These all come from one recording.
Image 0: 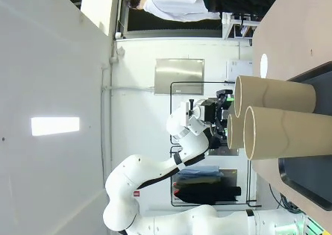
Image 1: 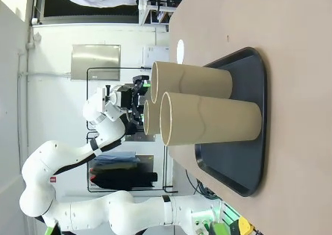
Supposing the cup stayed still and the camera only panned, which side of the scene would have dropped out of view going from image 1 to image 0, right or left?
right
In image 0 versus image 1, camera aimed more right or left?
left
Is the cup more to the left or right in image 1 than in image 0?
left
